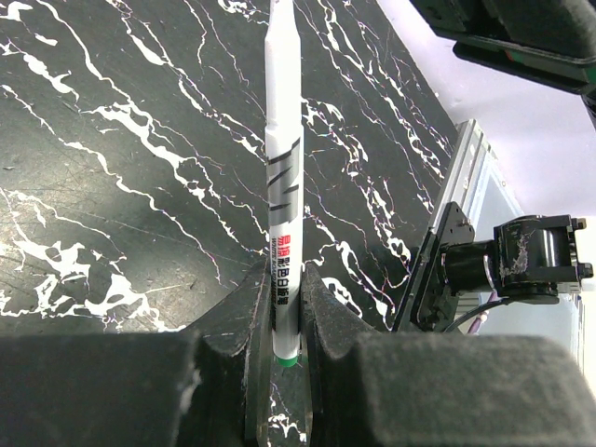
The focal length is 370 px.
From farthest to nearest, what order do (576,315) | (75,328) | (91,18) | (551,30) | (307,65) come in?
1. (576,315)
2. (307,65)
3. (91,18)
4. (75,328)
5. (551,30)

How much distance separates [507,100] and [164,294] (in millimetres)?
581

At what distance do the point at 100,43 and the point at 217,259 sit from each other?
0.169 meters

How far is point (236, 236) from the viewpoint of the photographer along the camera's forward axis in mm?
285

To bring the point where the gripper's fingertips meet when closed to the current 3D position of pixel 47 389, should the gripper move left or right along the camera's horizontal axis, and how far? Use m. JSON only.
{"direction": "left", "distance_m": 0.020}

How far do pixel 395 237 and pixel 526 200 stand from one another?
0.415 metres

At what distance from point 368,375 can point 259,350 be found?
0.185 feet

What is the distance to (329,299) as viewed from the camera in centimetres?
10.4

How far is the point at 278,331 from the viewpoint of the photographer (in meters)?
0.126

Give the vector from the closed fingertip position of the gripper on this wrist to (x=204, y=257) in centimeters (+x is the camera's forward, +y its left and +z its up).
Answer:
(11.5, 6.1, -0.4)

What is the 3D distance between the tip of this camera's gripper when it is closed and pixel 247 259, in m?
0.142

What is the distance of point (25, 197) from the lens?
0.203 m

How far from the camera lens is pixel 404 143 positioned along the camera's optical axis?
46.7cm

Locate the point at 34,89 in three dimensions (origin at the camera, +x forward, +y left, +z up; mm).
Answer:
(216, 154, 81)

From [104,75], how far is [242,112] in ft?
0.355

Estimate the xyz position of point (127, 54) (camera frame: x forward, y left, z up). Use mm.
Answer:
(256, 116, 121)

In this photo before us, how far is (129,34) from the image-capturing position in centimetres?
26.0

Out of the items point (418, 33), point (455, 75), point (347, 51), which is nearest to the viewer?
point (347, 51)

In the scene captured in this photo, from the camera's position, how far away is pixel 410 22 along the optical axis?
0.510m

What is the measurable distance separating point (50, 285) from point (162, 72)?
0.168 meters

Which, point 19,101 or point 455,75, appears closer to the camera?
point 19,101

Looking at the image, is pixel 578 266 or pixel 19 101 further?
pixel 578 266

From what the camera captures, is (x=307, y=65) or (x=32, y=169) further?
(x=307, y=65)

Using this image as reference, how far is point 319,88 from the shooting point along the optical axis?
1.251ft

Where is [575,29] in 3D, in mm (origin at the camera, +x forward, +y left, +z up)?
(74, -58, 40)

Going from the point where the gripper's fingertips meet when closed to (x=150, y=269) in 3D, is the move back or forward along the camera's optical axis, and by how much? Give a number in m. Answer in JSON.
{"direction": "forward", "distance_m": 0.090}

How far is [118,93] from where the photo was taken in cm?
24.7
